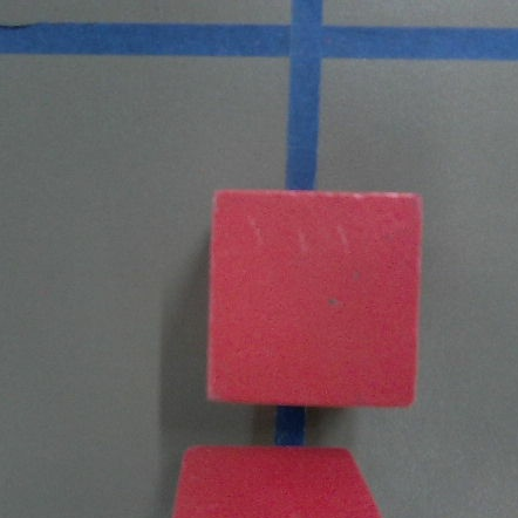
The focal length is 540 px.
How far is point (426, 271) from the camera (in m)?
0.176
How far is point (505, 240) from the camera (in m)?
0.175
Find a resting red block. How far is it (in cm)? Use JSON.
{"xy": [317, 300], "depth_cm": 12.9}
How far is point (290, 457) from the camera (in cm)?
15.2
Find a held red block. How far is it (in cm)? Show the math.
Location: (283, 505)
Edge pixels: (174, 504), (376, 504)
Apparent span = 376 - 174 = 202 px
True span ≈ 4.9 cm
Distance = focal length · true span / apparent span = 540 · 4.9 / 202 = 13.1 cm
